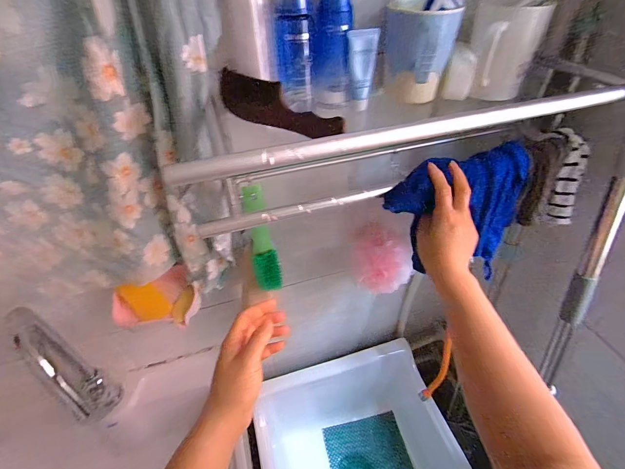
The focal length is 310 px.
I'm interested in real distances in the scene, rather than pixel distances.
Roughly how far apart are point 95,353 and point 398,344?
0.807 m

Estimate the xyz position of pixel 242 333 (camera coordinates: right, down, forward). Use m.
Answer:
(-0.079, 0.111, 0.349)

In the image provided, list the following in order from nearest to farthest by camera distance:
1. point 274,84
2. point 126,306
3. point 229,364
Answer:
point 229,364 → point 274,84 → point 126,306

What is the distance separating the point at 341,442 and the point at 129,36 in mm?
1154

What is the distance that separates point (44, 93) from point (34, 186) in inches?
4.97

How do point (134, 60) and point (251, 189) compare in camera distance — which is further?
point (251, 189)

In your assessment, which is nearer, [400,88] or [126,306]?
[400,88]

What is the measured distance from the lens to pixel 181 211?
44.3 cm

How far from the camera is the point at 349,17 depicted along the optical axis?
14.33 inches

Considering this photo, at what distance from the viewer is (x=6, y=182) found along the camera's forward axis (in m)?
0.376

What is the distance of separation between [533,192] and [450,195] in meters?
0.178

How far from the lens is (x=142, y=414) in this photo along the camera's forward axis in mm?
710

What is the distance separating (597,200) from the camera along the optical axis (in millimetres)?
424

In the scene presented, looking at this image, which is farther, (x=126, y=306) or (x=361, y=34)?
(x=126, y=306)

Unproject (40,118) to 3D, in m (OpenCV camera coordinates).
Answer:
(-0.304, -0.130, 0.348)

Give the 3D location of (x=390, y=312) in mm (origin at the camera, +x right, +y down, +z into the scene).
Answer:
(240, 240, 955)

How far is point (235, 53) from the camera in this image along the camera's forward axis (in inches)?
14.46

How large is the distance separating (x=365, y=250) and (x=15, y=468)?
85.7 centimetres

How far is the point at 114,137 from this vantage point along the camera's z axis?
0.358m

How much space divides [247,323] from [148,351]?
49.4 centimetres

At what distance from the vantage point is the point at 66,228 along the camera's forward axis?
437 mm

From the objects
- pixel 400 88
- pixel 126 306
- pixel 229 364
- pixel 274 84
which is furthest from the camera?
pixel 126 306

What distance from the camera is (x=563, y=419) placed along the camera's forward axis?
30.4 centimetres
